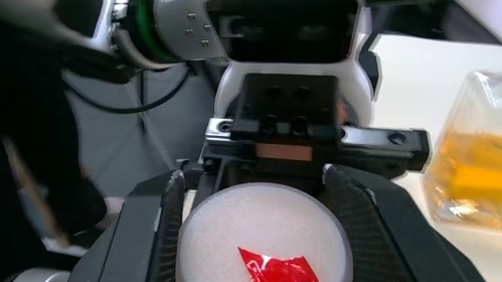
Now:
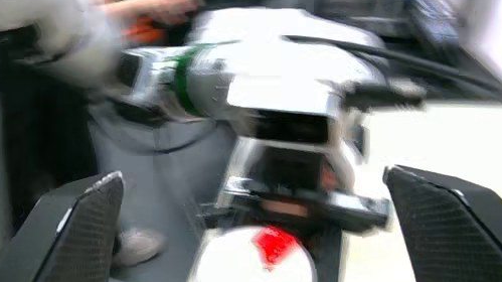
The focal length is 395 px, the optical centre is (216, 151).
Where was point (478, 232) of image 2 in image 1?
on the gripper
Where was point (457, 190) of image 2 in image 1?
on the gripper
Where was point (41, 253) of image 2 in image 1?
on the gripper
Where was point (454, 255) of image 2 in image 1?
on the gripper
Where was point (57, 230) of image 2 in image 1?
on the gripper
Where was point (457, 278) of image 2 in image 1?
on the gripper
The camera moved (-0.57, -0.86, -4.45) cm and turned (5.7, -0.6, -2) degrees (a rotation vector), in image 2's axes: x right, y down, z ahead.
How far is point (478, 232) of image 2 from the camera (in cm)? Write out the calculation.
Same point in image 1: it moves with the camera, so can't triangulate
Estimated depth ~ 6.7 cm
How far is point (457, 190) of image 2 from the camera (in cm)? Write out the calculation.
Same point in image 1: it moves with the camera, so can't triangulate
Estimated depth ~ 7.5 cm
